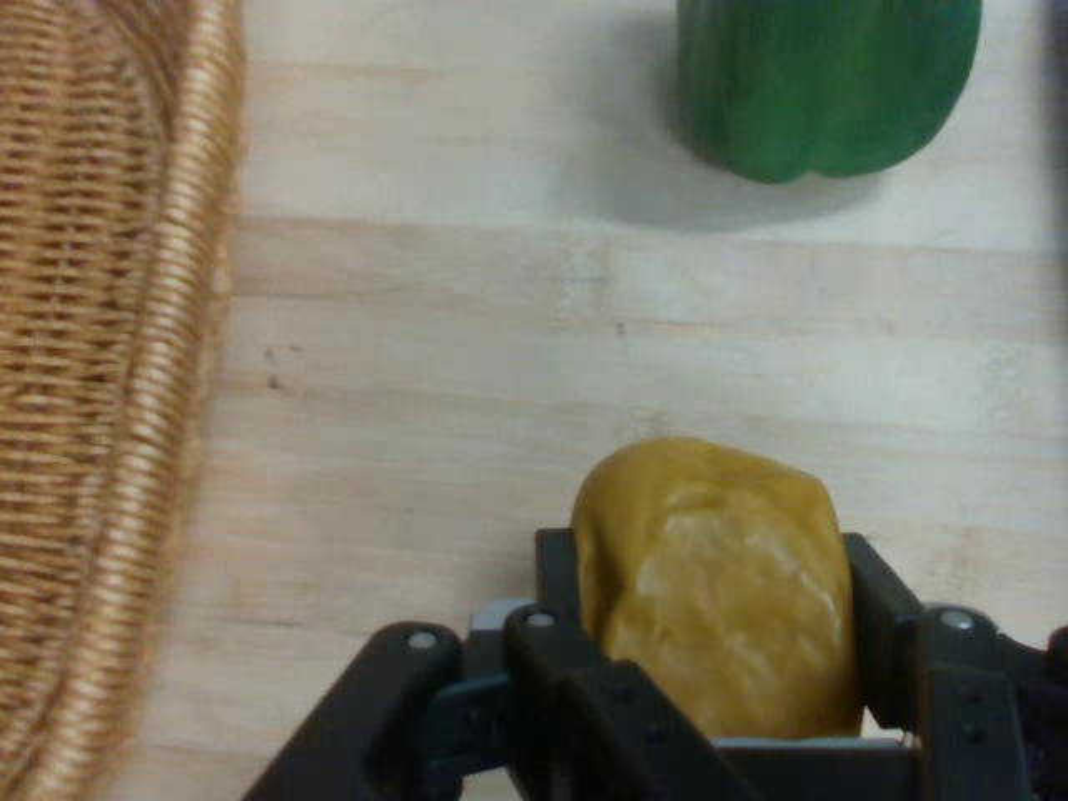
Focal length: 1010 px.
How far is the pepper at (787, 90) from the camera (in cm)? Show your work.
Real span ≈ 6.6 cm
Edge pixels: (678, 90), (962, 90)
Apparent span = 962 - 678 = 284 px
Distance from the camera = focal length · real span / apparent span = 1010 · 6.6 / 284 = 23.5 cm
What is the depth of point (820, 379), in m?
0.257
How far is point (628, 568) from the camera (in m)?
0.156
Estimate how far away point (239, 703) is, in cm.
25.5
